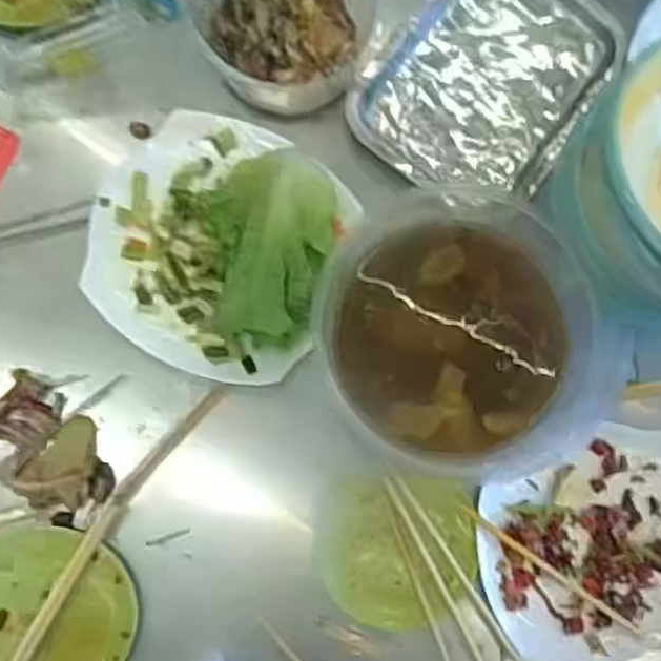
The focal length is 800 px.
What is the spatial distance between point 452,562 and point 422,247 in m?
0.27

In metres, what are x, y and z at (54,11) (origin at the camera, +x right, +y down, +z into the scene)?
(-0.213, -0.249, 0.731)

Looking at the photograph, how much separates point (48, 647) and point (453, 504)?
1.154ft

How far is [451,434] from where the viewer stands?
2.150 feet

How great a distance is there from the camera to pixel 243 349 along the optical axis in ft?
2.30

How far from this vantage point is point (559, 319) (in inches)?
26.16

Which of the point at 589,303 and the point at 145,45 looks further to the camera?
the point at 145,45

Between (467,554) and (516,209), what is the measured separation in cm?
31.4

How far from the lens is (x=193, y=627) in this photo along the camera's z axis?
0.72 metres

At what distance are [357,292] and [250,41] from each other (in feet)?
0.84

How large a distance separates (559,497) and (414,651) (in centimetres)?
19.0

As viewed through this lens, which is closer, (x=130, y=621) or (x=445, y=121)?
(x=130, y=621)

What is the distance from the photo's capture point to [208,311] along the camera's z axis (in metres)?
0.71

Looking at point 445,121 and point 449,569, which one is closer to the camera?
point 449,569

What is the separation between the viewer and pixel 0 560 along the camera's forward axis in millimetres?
664

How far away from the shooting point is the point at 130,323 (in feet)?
2.31

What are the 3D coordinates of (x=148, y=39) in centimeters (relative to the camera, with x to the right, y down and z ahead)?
(-14.5, -23.9, 75.1)

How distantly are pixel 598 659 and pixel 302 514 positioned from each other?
1.031 ft

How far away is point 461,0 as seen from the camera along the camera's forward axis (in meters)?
0.77

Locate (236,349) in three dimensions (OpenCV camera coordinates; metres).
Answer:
(-0.074, 0.020, 0.700)

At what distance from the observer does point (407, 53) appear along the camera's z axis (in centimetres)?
76.5
